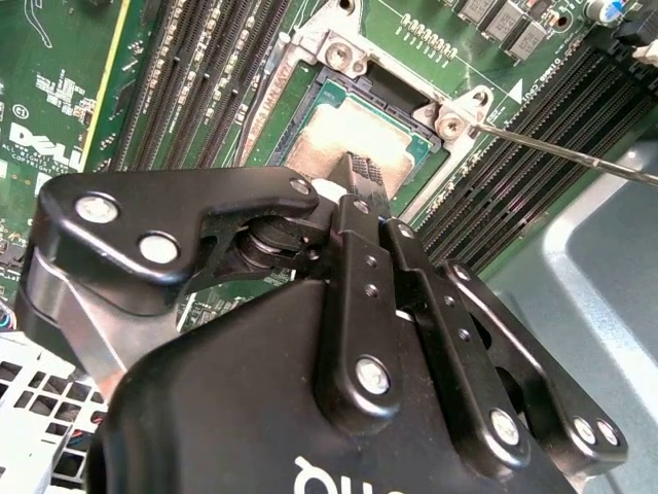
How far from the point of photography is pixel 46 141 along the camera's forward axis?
0.152 meters

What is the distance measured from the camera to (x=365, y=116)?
142 millimetres

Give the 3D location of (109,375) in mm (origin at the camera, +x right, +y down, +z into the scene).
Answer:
(-36, 22, 67)

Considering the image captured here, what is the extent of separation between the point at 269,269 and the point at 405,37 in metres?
0.087

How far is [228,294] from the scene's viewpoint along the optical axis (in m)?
0.200

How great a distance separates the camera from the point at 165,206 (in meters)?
0.082

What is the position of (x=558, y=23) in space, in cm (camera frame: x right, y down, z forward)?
(7.5, -7.2, 13.0)

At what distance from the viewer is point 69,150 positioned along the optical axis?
0.507 ft

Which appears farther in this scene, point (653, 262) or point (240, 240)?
point (653, 262)

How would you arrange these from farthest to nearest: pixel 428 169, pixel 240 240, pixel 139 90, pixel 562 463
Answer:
1. pixel 428 169
2. pixel 139 90
3. pixel 240 240
4. pixel 562 463

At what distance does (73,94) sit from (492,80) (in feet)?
0.483

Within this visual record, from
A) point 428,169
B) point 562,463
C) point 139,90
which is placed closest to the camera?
point 562,463

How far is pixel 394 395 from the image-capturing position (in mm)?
67

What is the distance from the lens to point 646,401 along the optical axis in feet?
0.391

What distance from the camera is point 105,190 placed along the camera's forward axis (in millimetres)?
76

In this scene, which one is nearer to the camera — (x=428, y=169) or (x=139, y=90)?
(x=139, y=90)

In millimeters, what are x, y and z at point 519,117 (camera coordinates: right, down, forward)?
(71, -47, 149)

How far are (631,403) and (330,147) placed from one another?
0.125 m

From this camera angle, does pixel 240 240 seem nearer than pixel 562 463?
No

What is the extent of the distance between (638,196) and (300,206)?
0.431 ft

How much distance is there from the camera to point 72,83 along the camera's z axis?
5.51 inches

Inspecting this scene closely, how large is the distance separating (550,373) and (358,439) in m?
0.065

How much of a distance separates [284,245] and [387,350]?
52mm
